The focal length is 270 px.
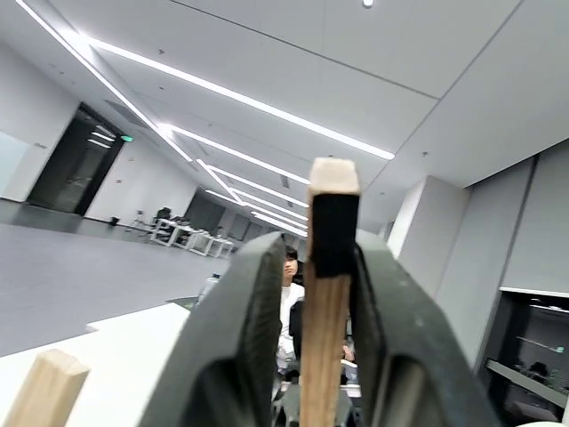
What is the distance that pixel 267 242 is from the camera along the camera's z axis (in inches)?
3.30

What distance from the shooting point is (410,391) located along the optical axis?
0.174ft

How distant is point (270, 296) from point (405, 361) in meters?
0.037

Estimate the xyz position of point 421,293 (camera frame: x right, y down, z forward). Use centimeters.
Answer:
(3.2, 1.6, 6.8)

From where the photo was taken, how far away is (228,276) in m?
0.069

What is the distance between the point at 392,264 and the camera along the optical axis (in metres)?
0.075

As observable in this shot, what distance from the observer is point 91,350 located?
1.979 feet

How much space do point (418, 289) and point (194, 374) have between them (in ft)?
0.179

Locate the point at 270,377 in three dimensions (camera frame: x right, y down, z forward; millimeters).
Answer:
(-6, 40, 72)

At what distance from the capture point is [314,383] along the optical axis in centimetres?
10.2

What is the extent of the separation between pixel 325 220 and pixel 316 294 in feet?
0.084

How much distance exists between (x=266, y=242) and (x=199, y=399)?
45 millimetres

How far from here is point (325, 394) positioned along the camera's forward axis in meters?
0.103

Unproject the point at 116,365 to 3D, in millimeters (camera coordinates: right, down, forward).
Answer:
(-386, 301, 588)

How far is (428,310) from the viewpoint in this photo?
0.200 ft

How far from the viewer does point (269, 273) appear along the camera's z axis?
0.250 ft

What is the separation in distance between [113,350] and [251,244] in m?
0.745
